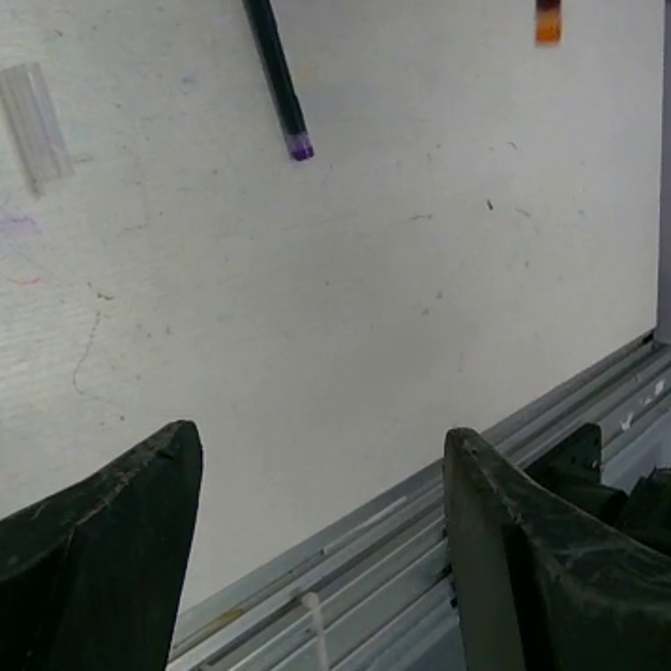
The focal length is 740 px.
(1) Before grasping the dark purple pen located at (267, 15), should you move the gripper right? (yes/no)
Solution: no
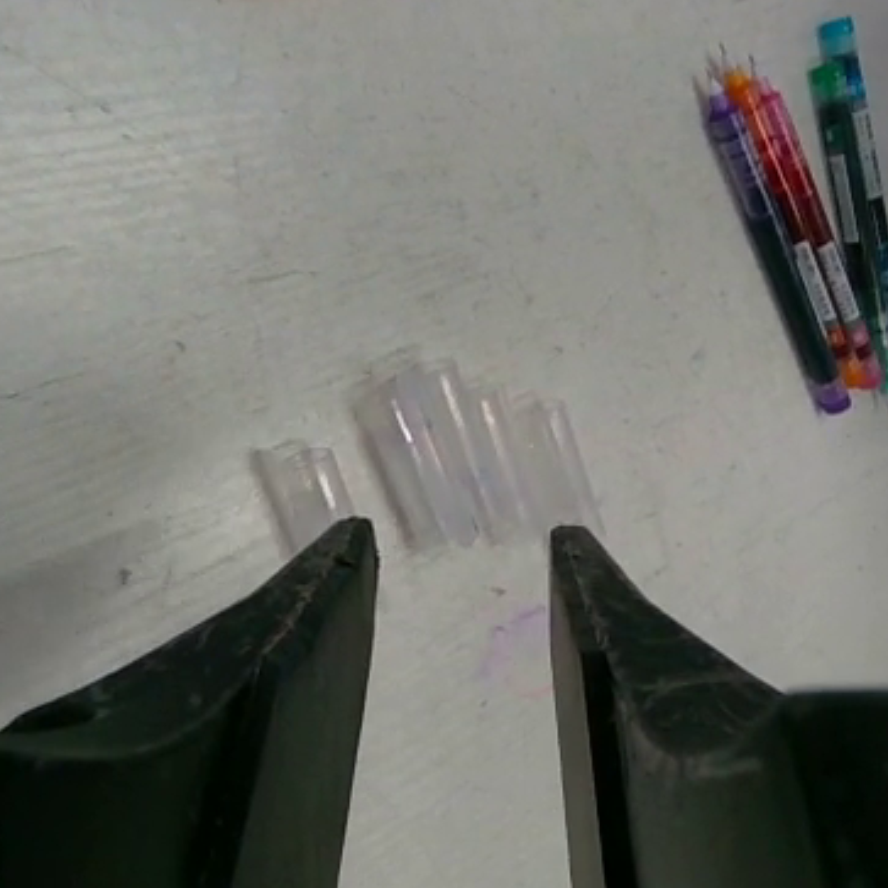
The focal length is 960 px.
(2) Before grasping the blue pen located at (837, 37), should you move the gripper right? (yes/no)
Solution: yes
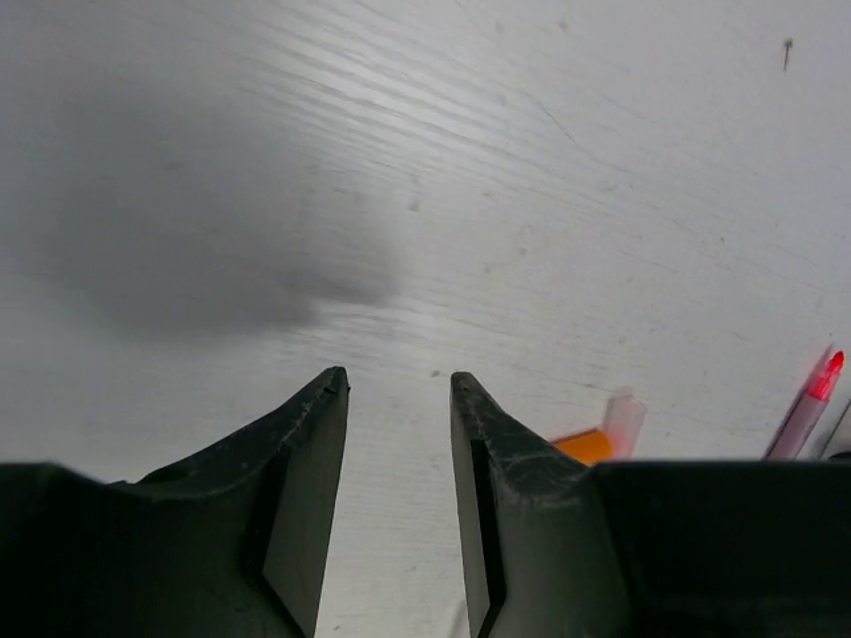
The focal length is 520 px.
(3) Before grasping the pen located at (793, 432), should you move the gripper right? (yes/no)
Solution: yes
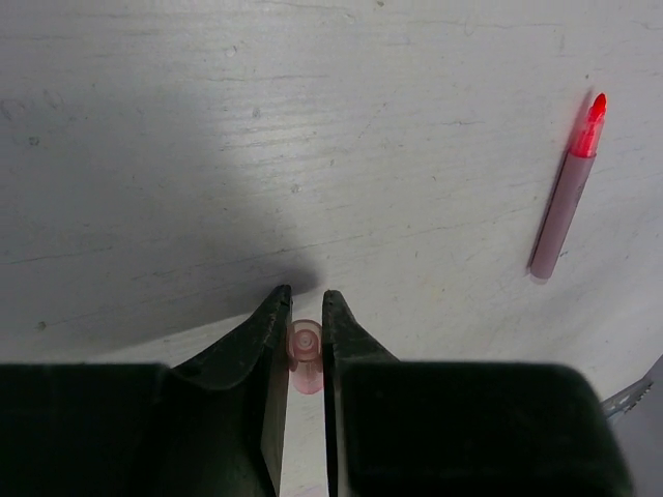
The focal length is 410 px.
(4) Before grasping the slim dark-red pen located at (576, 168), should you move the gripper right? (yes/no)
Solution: yes
